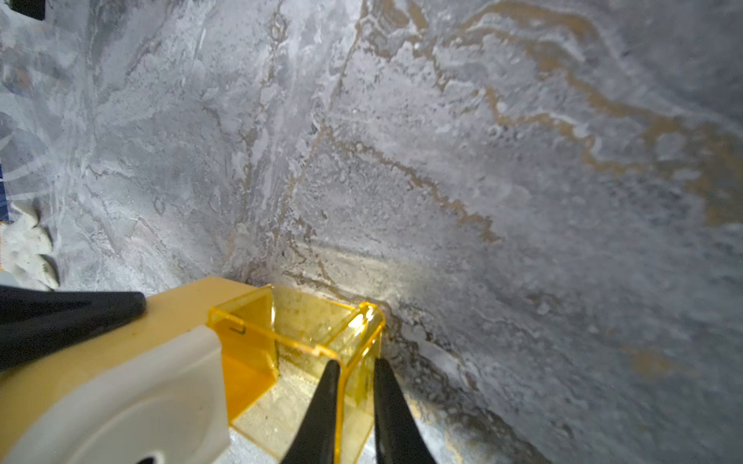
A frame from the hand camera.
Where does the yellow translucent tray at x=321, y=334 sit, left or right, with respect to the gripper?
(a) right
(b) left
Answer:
(b)
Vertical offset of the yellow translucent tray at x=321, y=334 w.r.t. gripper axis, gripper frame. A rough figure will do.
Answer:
up: 0.01 metres
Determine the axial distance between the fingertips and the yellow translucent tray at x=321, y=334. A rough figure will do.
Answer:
0.01 metres
